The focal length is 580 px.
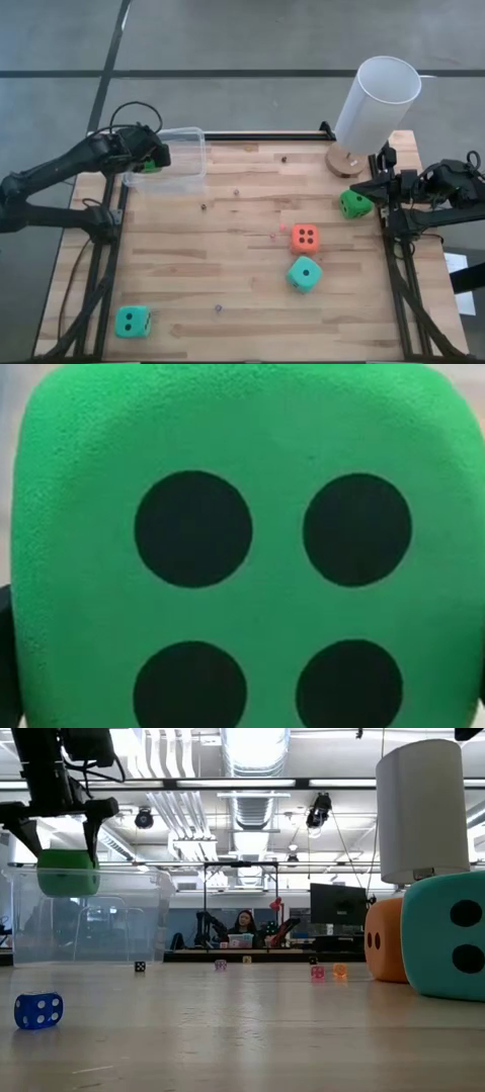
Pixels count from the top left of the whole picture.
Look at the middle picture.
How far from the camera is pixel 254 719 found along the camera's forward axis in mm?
89

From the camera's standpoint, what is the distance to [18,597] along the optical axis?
0.082 meters

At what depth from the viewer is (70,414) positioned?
0.254ft

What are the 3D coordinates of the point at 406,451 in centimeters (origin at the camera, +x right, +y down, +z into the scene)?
(2.3, -1.4, 8.4)

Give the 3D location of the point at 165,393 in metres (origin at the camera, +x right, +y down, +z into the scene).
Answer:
(-0.011, -0.021, 0.078)

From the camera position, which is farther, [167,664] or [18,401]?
[18,401]

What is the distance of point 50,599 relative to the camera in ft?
0.266

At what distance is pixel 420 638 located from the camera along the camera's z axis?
0.091 m

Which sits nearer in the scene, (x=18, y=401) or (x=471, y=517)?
(x=471, y=517)

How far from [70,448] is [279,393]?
0.099 feet

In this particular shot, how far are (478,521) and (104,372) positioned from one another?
2.32 inches

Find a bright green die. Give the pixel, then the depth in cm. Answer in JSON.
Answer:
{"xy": [252, 627], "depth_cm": 8.6}

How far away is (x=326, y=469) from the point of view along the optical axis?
0.271 feet

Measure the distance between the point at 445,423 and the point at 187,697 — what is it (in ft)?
0.181

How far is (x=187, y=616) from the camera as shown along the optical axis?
0.085 metres

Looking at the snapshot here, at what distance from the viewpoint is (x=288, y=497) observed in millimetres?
83

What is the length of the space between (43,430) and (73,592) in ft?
0.077
